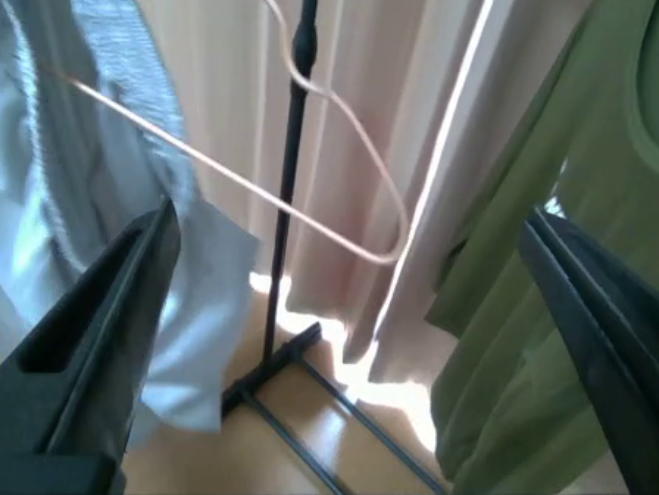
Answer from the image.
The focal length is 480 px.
Work out whether the spot at pixel <558, 199> or the spot at pixel <250, 136> is the more distant one. Answer in a sentence. -> Between the spot at pixel <558, 199> and the spot at pixel <250, 136>, the object deeper in the scene is the spot at pixel <250, 136>.
How far is it from the spot at pixel <517, 49> over to the spot at pixel <596, 156>? Answer in a sentence. -> Going straight from the spot at pixel <517, 49> to the spot at pixel <596, 156> covers 9.8 inches.
How far is the spot at pixel <175, 451> away from the spot at pixel <558, 199>? Answer in a sentence. -> The real-world distance between the spot at pixel <175, 451> and the spot at pixel <558, 199> is approximately 37.0 inches.
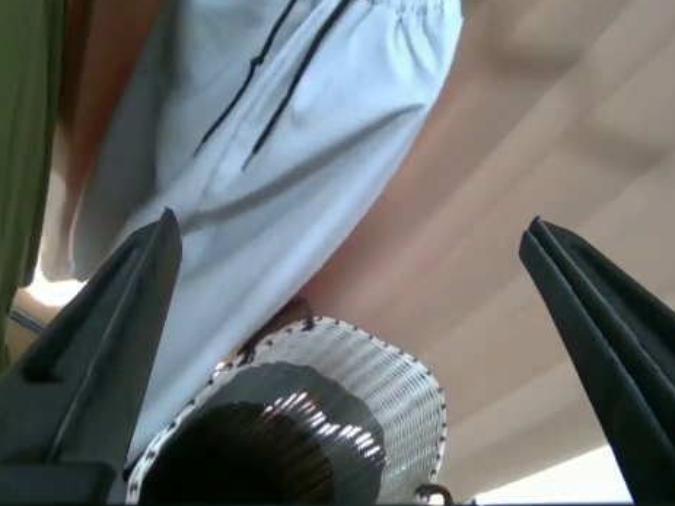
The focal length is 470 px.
Work out whether the spot at pixel <502, 193> or the spot at pixel <462, 95> is the more distant one. Answer in a sentence. -> Between the spot at pixel <502, 193> and the spot at pixel <462, 95>, the object deeper in the scene is the spot at pixel <502, 193>.
How far is it from the spot at pixel <328, 461> over to the spot at pixel <320, 411>? Answer in a sentence. -> Going straight from the spot at pixel <328, 461> to the spot at pixel <320, 411> covers 3.7 inches.
How far is the spot at pixel <499, 177> away from the spot at pixel <462, 95>? Answer in a sentence. -> The real-world distance between the spot at pixel <499, 177> and the spot at pixel <462, 95> is approximately 5.7 inches.
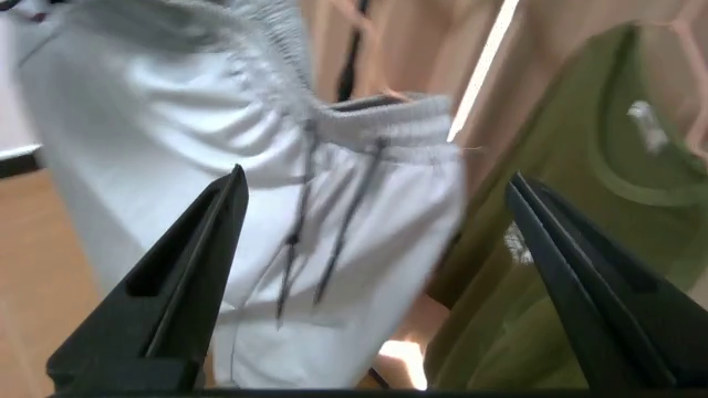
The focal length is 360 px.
Work out whether the spot at pixel <600, 103> or the spot at pixel <68, 275> is the more distant one. Answer in a sentence. -> Between the spot at pixel <600, 103> and the spot at pixel <68, 275>, the object deeper in the scene is the spot at pixel <68, 275>.
How far is it from the spot at pixel <68, 275> over to the spot at pixel <550, 75>? Answer in a sentence. -> Going straight from the spot at pixel <68, 275> to the spot at pixel <550, 75> covers 58.3 inches.
How far is the spot at pixel <19, 322> away from the spot at pixel <555, 112>? Answer in a sentence. -> The real-world distance between the spot at pixel <19, 322> and the spot at pixel <555, 112> is approximately 57.6 inches.
